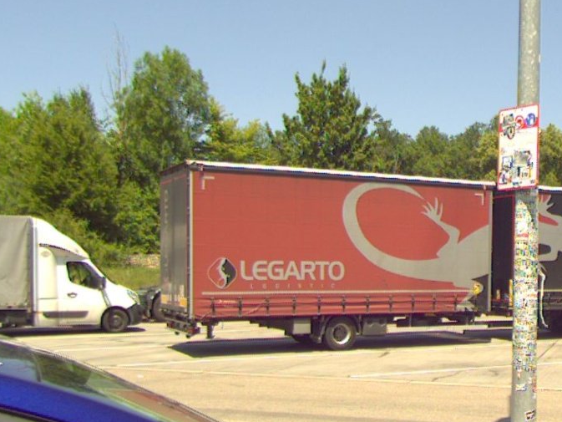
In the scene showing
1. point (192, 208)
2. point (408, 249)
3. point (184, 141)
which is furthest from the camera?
point (184, 141)

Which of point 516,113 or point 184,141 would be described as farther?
point 184,141

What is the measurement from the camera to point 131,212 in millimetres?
42423

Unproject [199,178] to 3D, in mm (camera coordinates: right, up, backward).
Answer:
(-1628, 612, -17880)

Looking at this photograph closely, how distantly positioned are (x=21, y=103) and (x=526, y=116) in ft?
144

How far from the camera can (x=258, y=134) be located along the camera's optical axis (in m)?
47.1

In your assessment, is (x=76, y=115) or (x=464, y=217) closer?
(x=464, y=217)

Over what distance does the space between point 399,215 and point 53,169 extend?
916 inches

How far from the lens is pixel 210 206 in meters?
18.1

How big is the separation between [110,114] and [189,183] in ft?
113

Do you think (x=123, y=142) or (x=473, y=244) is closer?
(x=473, y=244)

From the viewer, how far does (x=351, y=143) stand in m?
45.6

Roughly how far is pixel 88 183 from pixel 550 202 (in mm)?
23508

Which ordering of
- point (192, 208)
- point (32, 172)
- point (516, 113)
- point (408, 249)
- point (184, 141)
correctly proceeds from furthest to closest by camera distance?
point (184, 141), point (32, 172), point (408, 249), point (192, 208), point (516, 113)

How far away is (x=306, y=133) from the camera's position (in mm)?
44433

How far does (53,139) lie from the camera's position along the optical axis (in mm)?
39635

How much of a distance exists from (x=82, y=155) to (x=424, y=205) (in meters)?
23.4

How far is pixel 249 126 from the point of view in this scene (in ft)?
147

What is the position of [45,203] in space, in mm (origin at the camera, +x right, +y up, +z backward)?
(-10306, 209, -39355)

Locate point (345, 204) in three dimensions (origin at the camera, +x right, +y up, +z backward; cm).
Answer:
(152, 14, -1920)

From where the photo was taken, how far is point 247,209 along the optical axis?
18293 millimetres

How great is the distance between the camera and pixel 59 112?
40609 millimetres

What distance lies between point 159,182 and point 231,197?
2.38 meters
